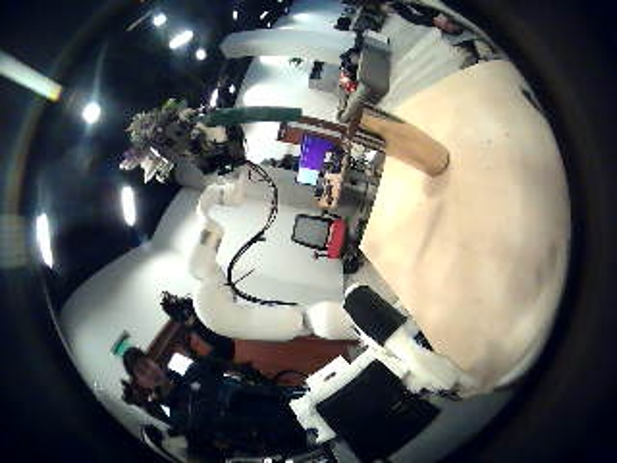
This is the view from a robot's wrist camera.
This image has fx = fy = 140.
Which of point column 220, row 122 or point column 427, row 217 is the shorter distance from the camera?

point column 220, row 122

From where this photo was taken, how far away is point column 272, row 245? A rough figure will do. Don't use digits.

two thousand two hundred sixty-seven millimetres

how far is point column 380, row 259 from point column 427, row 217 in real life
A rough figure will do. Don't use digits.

two hundred fifty-three millimetres

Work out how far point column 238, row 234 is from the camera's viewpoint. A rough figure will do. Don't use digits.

two thousand one hundred forty-five millimetres

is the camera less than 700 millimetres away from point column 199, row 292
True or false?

true

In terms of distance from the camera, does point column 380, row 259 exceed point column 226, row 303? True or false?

true

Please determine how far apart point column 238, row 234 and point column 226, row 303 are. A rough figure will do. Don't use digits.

two thousand three millimetres

